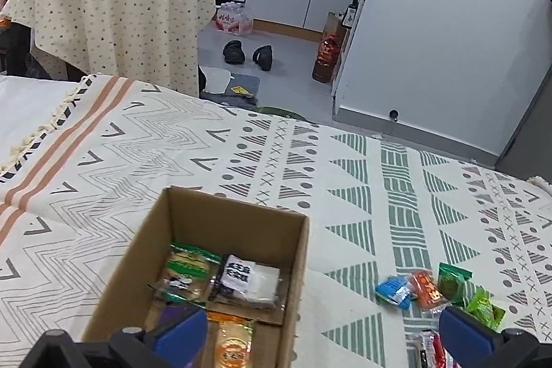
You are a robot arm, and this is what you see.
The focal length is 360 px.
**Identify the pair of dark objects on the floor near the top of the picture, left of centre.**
They look like a pair of black shoes.

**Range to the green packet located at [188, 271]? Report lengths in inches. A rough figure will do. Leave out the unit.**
13

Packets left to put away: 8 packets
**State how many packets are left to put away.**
There are 8 packets left to put away.

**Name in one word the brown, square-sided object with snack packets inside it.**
Box

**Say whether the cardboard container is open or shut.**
Open

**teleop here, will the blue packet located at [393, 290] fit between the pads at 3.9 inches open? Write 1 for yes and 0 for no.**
1

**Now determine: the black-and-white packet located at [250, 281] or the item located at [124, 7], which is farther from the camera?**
item located at [124, 7]

